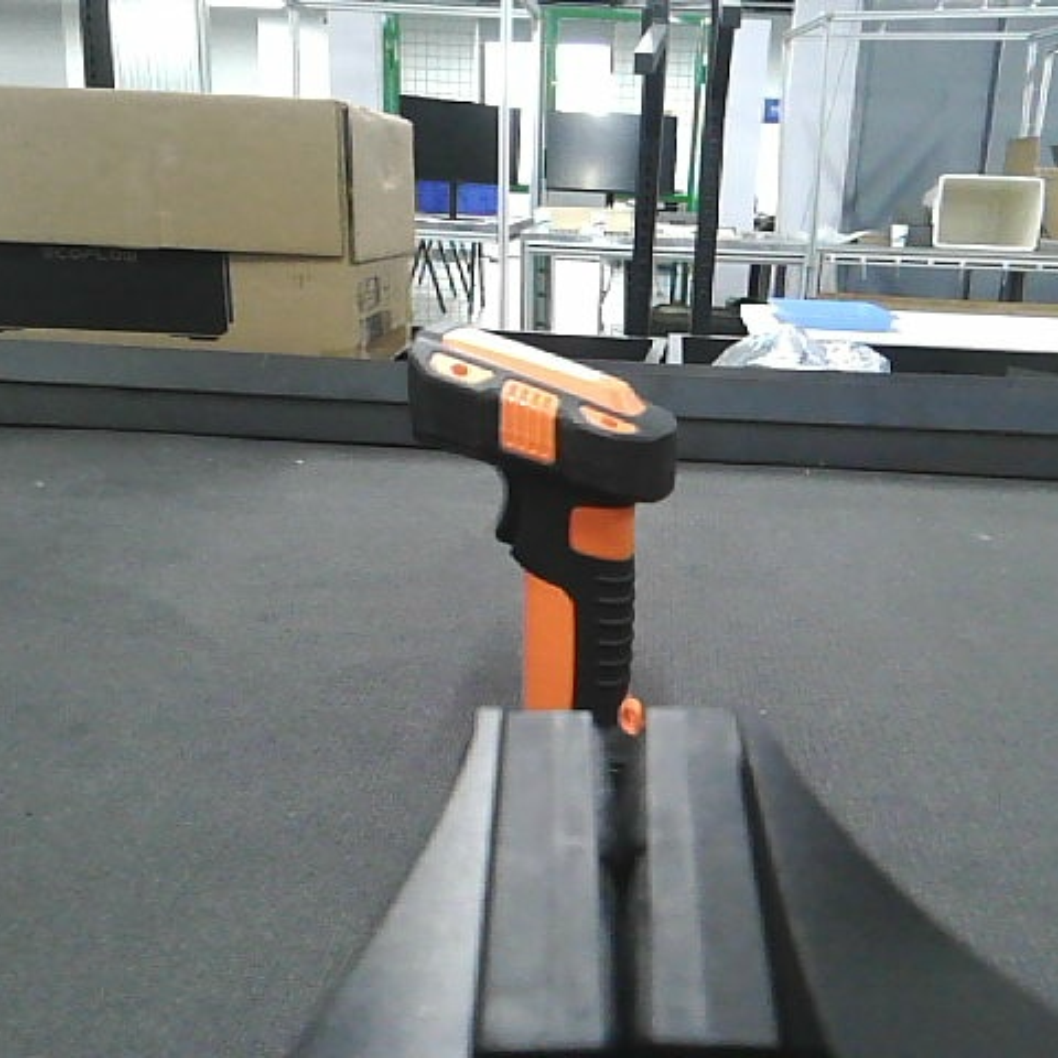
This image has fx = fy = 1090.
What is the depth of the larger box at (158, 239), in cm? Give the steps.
Physical size ≈ 22.0 cm
Endpoints: (154, 344), (166, 93)
Size in pixels = √((166 − 154)² + (344 − 93)²) = 251 px
Distance from the camera = focal length × physical size / size in pixels = 1090 × 22.0 / 251 = 95.5 cm
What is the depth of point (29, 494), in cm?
81.1
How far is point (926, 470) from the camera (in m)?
0.957
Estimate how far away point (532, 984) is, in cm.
8.0
